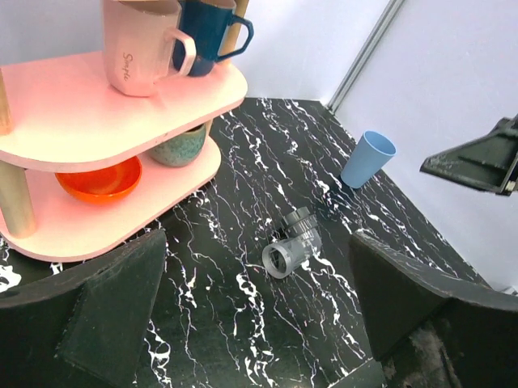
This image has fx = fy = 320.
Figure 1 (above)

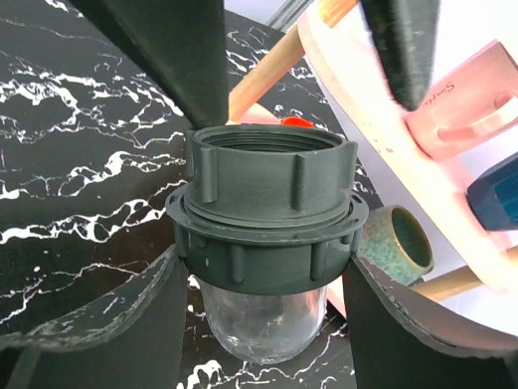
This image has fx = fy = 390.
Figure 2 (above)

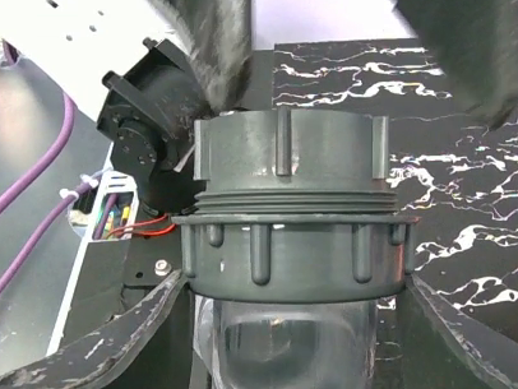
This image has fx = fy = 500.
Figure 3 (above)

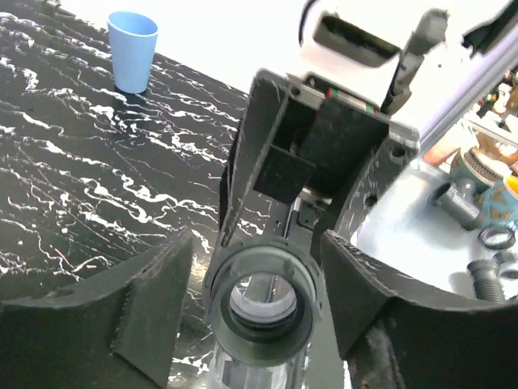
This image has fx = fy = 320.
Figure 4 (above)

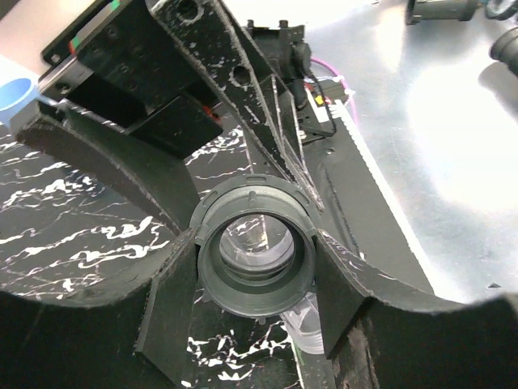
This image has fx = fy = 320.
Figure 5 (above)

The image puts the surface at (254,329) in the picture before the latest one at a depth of 17.9 cm.
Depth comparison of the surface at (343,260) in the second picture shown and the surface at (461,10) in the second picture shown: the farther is the surface at (461,10) in the second picture shown.
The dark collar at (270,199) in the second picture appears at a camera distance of 10.9 cm.
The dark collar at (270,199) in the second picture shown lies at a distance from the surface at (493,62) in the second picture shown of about 33.9 cm.
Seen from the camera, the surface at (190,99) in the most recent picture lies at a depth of 17.2 cm.
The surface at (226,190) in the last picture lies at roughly 15.2 cm from the camera.
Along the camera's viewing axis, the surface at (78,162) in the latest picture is 14.9 cm out.
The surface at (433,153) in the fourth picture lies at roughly 85.0 cm from the camera.
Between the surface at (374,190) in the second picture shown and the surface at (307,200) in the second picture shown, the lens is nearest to the surface at (307,200) in the second picture shown.
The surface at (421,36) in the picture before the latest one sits 14.3 cm from the camera.
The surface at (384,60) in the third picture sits 60.6 cm from the camera.
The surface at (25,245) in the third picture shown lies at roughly 46.2 cm from the camera.
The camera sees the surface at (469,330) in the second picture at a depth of 7.2 cm.
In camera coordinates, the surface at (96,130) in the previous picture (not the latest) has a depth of 54.0 cm.
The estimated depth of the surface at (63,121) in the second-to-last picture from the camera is 52.7 cm.
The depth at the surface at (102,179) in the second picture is 36.8 cm.
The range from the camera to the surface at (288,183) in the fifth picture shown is 15.3 cm.
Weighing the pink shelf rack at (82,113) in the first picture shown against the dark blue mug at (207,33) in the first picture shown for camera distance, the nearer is the pink shelf rack.
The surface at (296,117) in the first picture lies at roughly 93.4 cm from the camera.
